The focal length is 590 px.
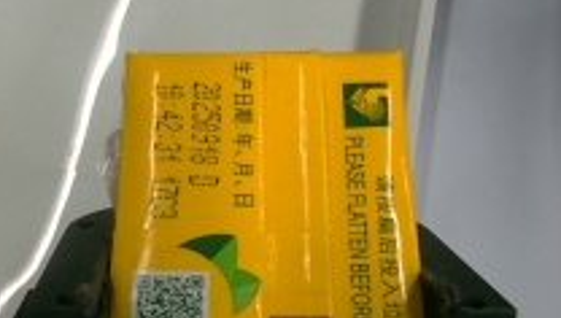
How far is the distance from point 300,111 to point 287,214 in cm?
1.6

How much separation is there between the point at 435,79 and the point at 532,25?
0.154ft

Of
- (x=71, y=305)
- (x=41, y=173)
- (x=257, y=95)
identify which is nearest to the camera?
(x=71, y=305)

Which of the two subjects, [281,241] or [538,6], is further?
[538,6]

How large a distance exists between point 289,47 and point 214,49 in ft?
0.100

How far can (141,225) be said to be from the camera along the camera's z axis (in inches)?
3.17

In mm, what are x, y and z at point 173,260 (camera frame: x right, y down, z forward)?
(-15, 14, 79)

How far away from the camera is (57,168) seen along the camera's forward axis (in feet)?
0.711

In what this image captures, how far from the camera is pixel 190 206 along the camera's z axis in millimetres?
82

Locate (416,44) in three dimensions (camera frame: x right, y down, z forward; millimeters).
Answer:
(43, -37, 205)

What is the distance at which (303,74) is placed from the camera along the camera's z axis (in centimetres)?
9.2

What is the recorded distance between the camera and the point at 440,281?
0.265ft

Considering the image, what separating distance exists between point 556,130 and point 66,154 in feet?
0.619

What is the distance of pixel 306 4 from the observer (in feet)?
0.826

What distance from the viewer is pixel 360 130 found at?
0.090 m

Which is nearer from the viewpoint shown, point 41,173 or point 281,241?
point 281,241

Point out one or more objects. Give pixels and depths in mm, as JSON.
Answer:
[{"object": "carton", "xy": [268, 300], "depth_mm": 78}]

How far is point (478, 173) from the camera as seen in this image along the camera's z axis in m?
0.234
